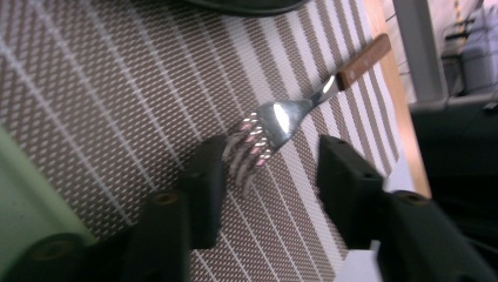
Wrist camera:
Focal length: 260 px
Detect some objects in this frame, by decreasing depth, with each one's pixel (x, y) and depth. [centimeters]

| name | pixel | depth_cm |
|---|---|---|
| fork with wooden handle | [263, 132] | 12.3 |
| striped woven placemat | [109, 100] | 8.2 |
| light green tray | [31, 210] | 6.7 |

